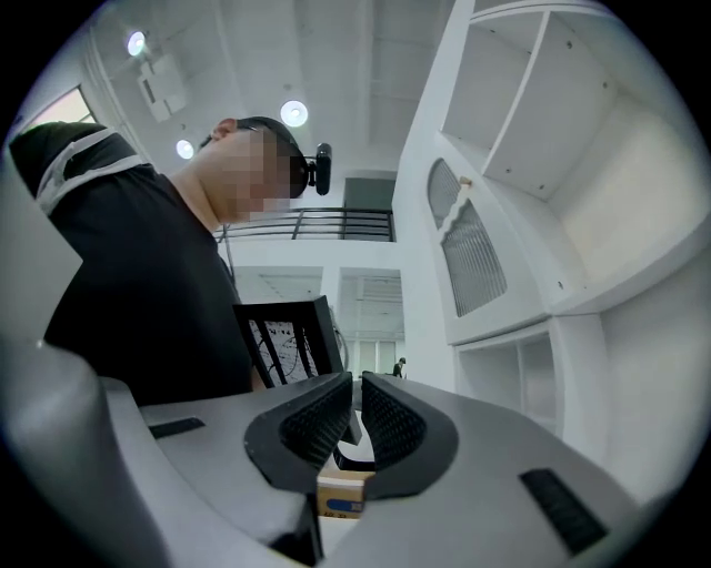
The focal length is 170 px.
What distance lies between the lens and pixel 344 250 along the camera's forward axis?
2275mm

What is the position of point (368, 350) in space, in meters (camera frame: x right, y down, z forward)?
(0.373, 1.704, 4.768)

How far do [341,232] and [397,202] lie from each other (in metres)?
1.006

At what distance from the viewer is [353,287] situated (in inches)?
112.99

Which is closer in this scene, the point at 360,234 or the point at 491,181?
the point at 491,181

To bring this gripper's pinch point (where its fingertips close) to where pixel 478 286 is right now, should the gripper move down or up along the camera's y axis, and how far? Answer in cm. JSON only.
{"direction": "up", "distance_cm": 6.5}

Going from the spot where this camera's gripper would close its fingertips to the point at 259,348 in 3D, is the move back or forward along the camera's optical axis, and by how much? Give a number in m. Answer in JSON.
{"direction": "forward", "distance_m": 0.045}

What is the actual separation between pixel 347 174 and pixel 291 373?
14.078 feet

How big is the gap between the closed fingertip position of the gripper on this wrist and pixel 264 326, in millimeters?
81

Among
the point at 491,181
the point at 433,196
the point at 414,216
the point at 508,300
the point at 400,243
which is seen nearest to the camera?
the point at 508,300

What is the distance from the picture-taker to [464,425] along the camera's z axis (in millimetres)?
46

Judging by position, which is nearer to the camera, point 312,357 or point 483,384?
point 312,357

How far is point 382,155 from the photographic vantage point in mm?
2970

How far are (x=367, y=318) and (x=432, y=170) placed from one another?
381.1 cm

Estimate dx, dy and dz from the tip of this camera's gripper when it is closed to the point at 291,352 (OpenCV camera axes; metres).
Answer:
(-0.045, -0.004, 0.021)

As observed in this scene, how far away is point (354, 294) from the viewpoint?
121.87 inches

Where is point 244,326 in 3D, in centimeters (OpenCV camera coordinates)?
(-11.2, 3.5, 15.1)

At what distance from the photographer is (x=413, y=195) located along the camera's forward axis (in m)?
1.505

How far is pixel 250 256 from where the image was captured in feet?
7.752

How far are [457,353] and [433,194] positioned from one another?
54.2 centimetres

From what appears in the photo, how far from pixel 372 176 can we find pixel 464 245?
3.925 meters

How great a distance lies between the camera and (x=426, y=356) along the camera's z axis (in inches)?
43.82

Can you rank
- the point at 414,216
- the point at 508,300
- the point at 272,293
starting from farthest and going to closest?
the point at 272,293
the point at 414,216
the point at 508,300

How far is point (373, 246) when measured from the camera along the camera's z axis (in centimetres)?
228.9

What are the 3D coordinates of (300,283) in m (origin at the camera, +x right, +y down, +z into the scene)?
(-1.082, -0.169, 3.201)

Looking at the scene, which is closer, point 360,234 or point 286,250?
point 286,250

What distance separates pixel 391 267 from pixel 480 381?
1.884 meters
